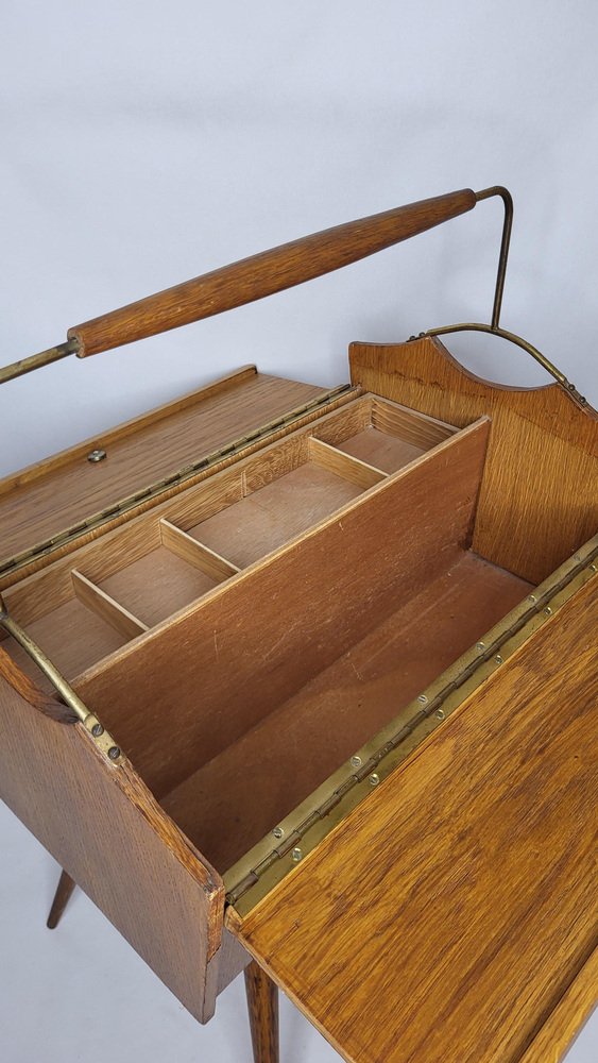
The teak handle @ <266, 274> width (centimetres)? 2.5
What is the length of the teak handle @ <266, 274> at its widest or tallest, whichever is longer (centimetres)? 25.9
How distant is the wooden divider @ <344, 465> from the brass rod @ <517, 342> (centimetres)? 15.7
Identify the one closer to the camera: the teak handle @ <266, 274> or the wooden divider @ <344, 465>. teak handle
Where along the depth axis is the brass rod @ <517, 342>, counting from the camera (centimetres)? 87.6
